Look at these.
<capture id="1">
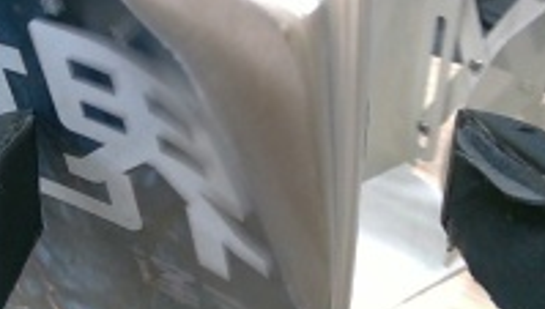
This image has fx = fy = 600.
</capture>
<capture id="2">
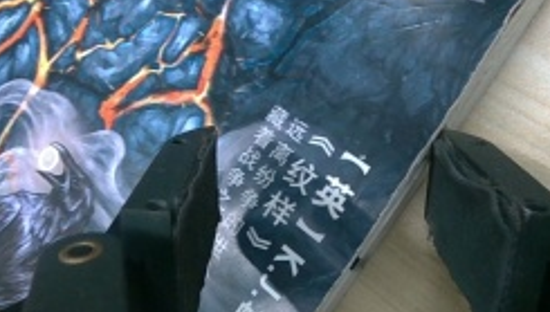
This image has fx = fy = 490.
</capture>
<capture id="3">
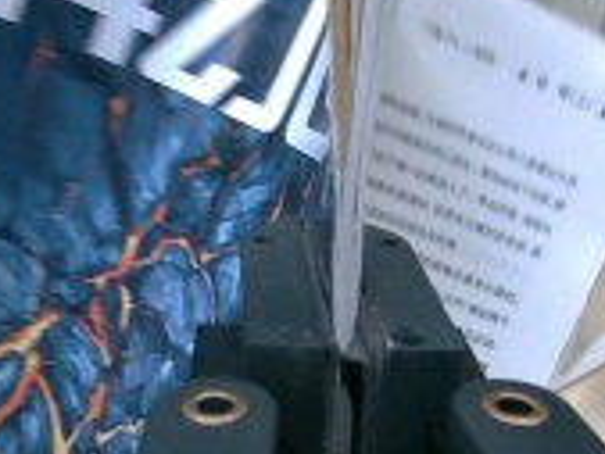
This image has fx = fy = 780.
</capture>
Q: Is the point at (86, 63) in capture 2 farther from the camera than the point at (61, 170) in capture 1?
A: Yep
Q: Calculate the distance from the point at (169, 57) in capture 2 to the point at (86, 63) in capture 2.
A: 2.9cm
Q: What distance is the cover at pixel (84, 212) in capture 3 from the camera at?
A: 16.9cm
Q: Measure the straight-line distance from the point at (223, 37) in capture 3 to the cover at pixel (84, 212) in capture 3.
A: 4.9cm
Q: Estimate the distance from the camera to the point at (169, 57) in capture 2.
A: 13.9cm
